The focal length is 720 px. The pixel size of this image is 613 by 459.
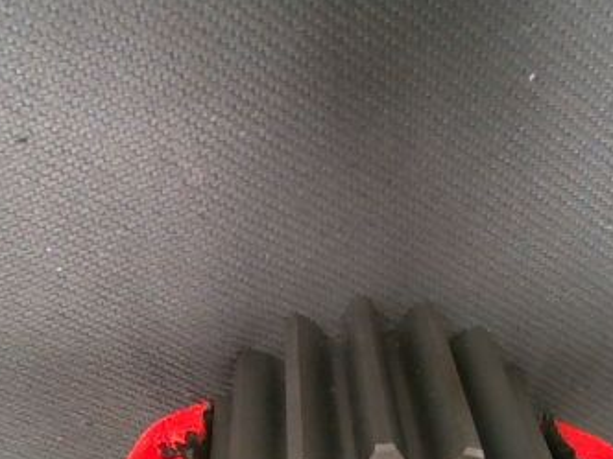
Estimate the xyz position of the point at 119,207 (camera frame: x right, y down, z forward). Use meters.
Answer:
(-0.021, -0.002, 0.082)

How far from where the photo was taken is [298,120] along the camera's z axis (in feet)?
0.256

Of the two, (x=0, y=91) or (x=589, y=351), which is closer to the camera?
(x=0, y=91)

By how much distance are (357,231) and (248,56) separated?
24mm

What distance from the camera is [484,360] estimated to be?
0.286 feet

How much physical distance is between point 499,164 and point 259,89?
0.092 ft

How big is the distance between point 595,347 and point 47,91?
7.5 centimetres

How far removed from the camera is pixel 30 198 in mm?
81

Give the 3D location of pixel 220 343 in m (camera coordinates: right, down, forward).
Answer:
(-0.011, 0.015, 0.092)

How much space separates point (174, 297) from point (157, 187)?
0.050 ft

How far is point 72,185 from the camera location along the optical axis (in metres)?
0.080

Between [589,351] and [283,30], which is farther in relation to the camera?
[589,351]

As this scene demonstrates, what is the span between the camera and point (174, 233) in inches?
3.31

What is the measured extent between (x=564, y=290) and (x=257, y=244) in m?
0.039

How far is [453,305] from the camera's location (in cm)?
9.1

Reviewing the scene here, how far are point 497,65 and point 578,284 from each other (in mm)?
31

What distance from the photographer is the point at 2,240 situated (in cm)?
8.3

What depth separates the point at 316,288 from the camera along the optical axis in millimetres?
88

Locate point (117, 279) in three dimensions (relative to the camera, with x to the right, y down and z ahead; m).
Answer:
(-0.023, 0.006, 0.087)

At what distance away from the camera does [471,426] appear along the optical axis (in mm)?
73
